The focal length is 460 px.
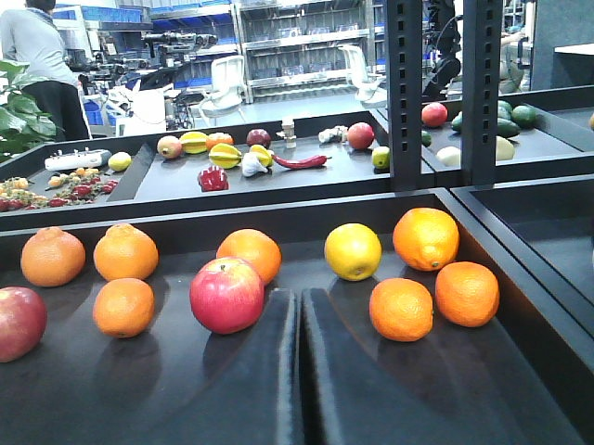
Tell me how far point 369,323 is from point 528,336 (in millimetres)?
180

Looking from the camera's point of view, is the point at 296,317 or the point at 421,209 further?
the point at 421,209

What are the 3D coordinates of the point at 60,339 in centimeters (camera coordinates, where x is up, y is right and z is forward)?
(-17.5, -31.8, 63.3)

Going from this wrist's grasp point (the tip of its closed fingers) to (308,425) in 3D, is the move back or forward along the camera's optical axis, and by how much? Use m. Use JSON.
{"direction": "back", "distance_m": 0.026}

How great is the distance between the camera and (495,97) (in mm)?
767

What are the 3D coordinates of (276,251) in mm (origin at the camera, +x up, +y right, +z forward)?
(-62, -30, 693)

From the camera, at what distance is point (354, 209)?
81.9 cm

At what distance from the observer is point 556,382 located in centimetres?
43.8

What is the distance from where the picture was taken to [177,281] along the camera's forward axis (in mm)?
757

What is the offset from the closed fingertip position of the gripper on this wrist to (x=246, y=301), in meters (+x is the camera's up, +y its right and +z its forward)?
(-0.083, -0.062, 0.454)

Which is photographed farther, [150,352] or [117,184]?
[117,184]

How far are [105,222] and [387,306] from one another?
0.56 metres

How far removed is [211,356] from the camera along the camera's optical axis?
0.56 meters

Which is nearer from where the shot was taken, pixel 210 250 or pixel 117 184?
pixel 210 250

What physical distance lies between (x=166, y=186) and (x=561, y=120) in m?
1.08

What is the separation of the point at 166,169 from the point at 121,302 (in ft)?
2.93

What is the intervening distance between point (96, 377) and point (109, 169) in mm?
1070

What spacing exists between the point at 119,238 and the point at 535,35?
298.5cm

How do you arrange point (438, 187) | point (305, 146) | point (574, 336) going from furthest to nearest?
point (305, 146), point (438, 187), point (574, 336)

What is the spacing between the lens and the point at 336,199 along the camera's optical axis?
32.72 inches

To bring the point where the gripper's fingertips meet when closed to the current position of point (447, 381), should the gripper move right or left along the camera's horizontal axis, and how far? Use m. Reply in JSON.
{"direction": "right", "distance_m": 0.157}

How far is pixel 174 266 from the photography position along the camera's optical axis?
2.654 ft

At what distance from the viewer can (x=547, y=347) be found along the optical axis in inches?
17.80

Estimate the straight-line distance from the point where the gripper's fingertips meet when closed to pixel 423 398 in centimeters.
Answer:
40.0

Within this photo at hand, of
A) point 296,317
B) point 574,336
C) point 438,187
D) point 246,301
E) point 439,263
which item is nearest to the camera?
point 296,317

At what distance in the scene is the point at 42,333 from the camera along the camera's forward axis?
0.62 m

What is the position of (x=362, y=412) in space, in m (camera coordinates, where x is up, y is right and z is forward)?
(-0.029, 0.009, 0.067)
